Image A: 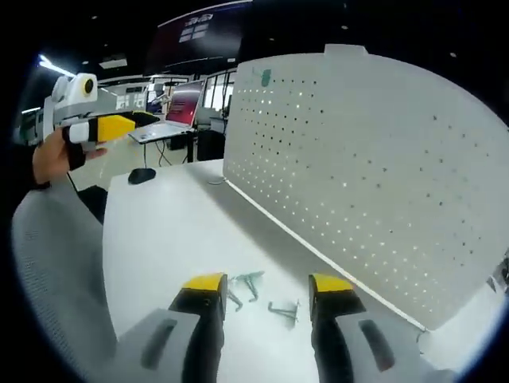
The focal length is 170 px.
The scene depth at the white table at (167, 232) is 28.9 cm.
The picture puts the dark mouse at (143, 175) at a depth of 42.7 cm.
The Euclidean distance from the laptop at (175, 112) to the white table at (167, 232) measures 72.5 cm.
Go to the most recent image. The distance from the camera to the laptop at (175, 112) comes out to 72.1 cm.
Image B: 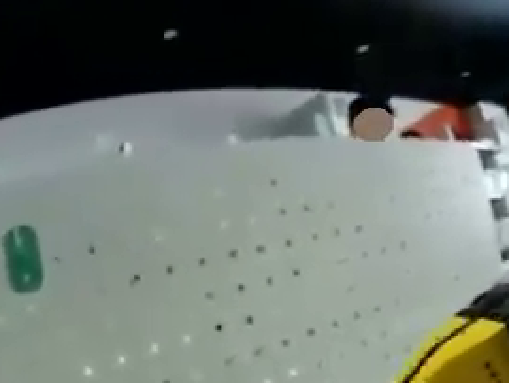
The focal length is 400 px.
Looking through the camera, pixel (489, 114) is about 445.9 cm away.
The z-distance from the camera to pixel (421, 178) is 42.1 cm.
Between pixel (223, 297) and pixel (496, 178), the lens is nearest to pixel (223, 297).
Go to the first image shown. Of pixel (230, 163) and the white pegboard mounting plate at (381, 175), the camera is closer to the white pegboard mounting plate at (381, 175).
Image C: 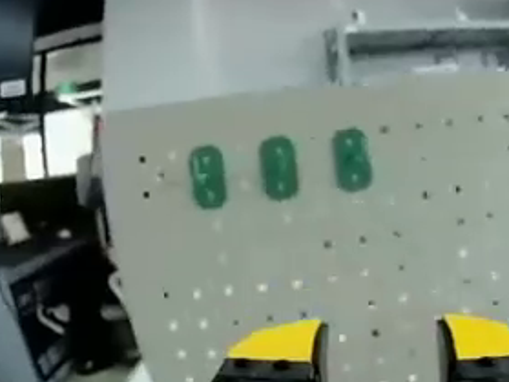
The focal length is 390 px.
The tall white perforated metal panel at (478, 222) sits 26.1 cm from the camera.
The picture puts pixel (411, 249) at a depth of 26.9 cm.
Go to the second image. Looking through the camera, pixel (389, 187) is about 39.4 cm away.
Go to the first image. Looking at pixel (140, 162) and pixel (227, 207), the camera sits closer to pixel (227, 207).
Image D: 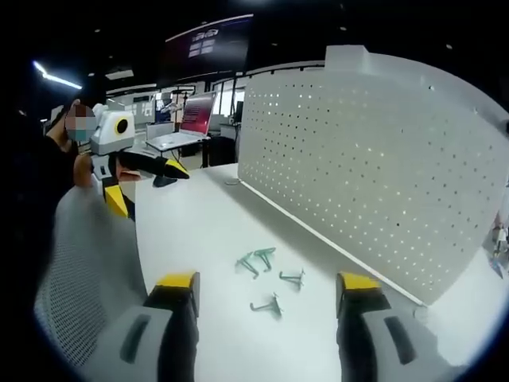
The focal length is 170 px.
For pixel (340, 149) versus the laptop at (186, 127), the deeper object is the laptop at (186, 127).
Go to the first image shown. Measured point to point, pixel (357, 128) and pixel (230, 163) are 36.8 cm apart.
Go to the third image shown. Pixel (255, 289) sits 28.3 cm from the camera.
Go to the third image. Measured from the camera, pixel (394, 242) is 27.0 cm away.
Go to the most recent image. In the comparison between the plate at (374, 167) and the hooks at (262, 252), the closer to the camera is the plate.
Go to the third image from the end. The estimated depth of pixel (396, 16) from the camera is 288.1 cm.
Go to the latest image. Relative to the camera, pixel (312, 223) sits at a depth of 39.4 cm.
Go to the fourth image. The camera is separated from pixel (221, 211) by 43.6 cm.
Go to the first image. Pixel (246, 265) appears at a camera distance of 26.4 cm.
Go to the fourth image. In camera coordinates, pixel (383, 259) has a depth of 25.8 cm.
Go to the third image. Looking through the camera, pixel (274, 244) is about 27.9 cm away.
